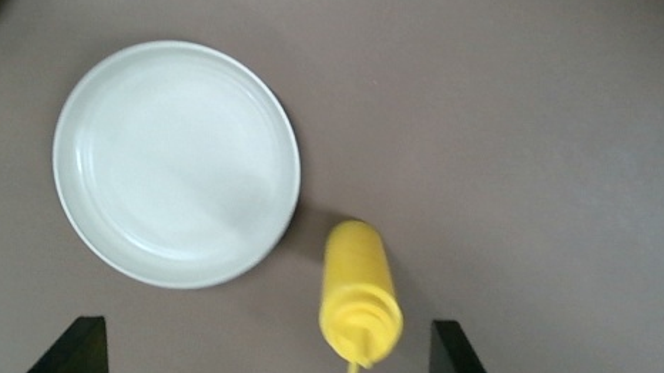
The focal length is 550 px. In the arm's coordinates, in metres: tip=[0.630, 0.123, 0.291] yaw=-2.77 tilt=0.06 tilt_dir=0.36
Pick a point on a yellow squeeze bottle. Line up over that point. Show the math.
Yellow squeeze bottle: at (358, 313)
Spot straight below the gripper: (315, 163)
Error right in the picture ~ 0.030 m
Error up in the picture ~ -0.062 m
Picture right, in the arm's axes = (cos(yaw), sin(yaw)) = (cos(-2.77), sin(-2.77)) = (-0.932, -0.363)
Picture up, in the arm's axes = (-sin(yaw), cos(yaw)) = (0.363, -0.932)
Move = error right * picture right + error up * picture up = 0.030 * (-0.932, -0.363) + (-0.062) * (0.363, -0.932) = (-0.050, 0.047) m
Target = tip + move = (0.630, 0.123) + (-0.050, 0.047) = (0.580, 0.170) m
Length of the move = sqrt((-0.050)**2 + 0.047**2) = 0.069 m
Lined up before moving (within 0.02 m)? 0.069 >= 0.02, so no
